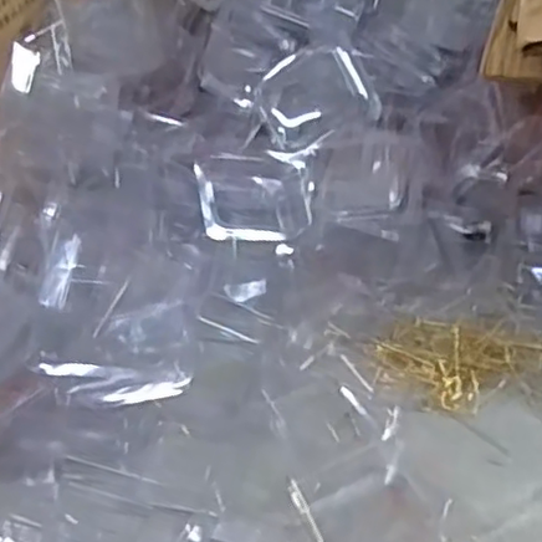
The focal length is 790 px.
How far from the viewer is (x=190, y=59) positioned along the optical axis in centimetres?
70.1

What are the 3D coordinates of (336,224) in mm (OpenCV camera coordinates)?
(53, -38, 646)

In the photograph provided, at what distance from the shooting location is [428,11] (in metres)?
0.732

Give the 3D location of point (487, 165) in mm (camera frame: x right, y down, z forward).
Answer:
(170, -83, 619)

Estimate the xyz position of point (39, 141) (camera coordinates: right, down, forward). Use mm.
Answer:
(-175, -98, 590)

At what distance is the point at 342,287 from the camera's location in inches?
23.37

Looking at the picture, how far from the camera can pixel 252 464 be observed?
49.3 cm

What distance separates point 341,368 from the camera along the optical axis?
0.541 m

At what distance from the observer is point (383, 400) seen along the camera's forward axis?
1.708 feet

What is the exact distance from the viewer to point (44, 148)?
591 mm

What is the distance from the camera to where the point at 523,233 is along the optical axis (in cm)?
62.3

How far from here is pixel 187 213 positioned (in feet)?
1.959

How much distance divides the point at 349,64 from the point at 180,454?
32.7 cm
